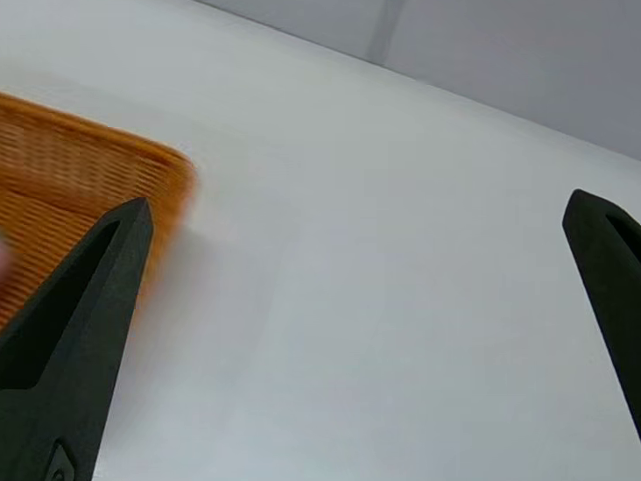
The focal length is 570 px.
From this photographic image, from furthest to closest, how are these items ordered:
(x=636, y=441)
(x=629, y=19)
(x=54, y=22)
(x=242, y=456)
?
(x=54, y=22) → (x=629, y=19) → (x=636, y=441) → (x=242, y=456)

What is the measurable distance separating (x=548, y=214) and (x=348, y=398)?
0.308 meters

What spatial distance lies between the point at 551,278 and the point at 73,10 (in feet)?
2.054

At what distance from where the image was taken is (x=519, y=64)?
63.0cm

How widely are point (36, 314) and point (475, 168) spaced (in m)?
0.587

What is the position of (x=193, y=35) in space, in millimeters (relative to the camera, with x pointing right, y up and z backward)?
(-155, 251, -684)

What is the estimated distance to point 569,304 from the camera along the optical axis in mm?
546

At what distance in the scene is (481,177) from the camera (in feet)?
2.042

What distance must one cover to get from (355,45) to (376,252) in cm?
28.2

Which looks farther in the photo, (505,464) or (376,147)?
(376,147)

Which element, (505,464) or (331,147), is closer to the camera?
(505,464)

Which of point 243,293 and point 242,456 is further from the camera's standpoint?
point 243,293

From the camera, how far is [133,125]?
1.925 feet

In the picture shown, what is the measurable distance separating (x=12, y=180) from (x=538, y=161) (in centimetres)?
55.1

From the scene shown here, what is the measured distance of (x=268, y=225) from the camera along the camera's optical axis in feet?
1.778

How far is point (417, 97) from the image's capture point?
0.681m

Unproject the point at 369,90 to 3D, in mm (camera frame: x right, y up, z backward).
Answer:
(59, 179, -675)

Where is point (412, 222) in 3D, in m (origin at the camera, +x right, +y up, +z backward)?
(0.091, 0.018, -0.571)

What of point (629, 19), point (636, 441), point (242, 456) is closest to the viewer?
point (242, 456)

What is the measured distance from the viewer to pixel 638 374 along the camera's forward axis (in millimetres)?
101

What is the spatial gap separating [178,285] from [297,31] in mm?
372

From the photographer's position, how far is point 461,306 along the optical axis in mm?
525

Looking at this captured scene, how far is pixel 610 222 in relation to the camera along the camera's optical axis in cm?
11.4
